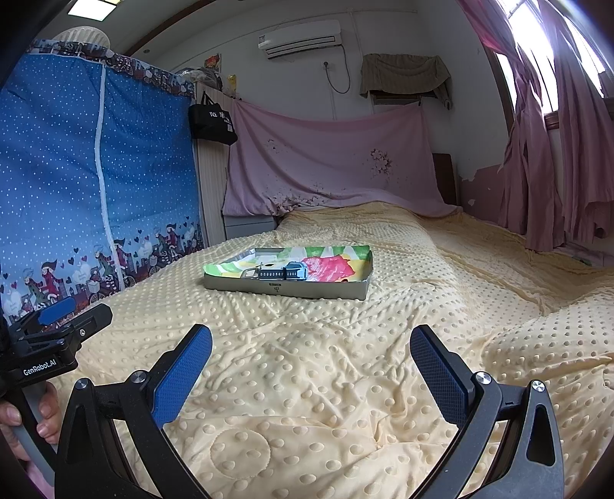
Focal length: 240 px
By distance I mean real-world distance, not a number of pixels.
Question: Measure the point at <387, 120> to the point at <269, 439>, straight line.
Answer: Around 216cm

Question: Let me know the depth of the point at <481, 179>.
Answer: Around 125cm

Question: Looking at this photo, is the point at <225, 424> farther from the camera than the point at <244, 209>?
Answer: Nope

Question: Depth of the point at <387, 120> from the viewer?
Answer: Around 169cm

